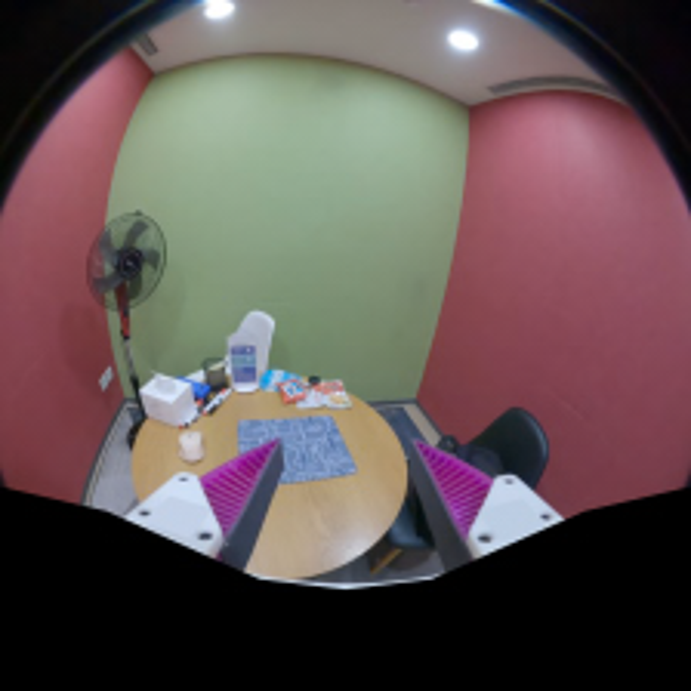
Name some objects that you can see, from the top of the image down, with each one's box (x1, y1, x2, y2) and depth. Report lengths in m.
- white chair: [238, 312, 275, 376], 1.366 m
- white blue package: [259, 370, 302, 392], 1.020 m
- white box: [139, 376, 197, 426], 0.637 m
- red snack packet: [278, 379, 308, 404], 0.906 m
- red snack packet: [318, 379, 352, 407], 0.978 m
- black chair: [370, 407, 549, 574], 0.851 m
- blue patterned placemat: [238, 416, 358, 484], 0.712 m

